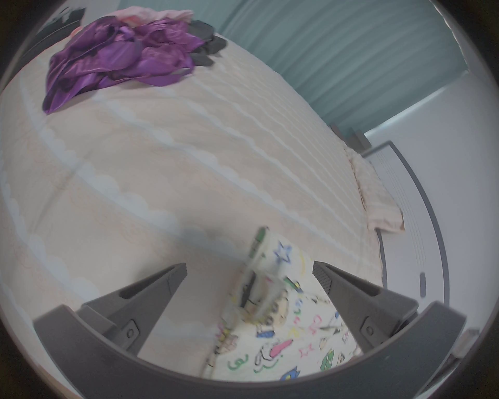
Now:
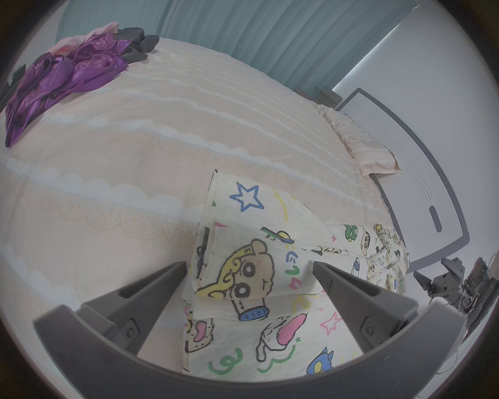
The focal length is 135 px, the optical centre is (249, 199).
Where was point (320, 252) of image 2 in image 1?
[316, 301]
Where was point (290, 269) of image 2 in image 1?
[296, 310]
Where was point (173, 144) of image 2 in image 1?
[233, 189]
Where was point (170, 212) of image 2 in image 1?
[226, 253]
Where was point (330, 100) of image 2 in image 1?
[360, 144]
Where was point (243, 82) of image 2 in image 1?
[290, 117]
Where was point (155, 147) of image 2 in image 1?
[219, 188]
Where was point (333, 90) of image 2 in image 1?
[365, 134]
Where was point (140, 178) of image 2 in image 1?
[206, 219]
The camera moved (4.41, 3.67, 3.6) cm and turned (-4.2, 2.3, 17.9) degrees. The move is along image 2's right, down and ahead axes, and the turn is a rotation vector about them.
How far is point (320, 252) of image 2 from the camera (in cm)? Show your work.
In image 1: (316, 301)
Lens distortion: too large to triangulate
Estimated depth ≈ 10.3 cm
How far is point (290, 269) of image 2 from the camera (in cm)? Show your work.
In image 1: (296, 310)
Lens distortion: too large to triangulate
Estimated depth ≈ 8.3 cm
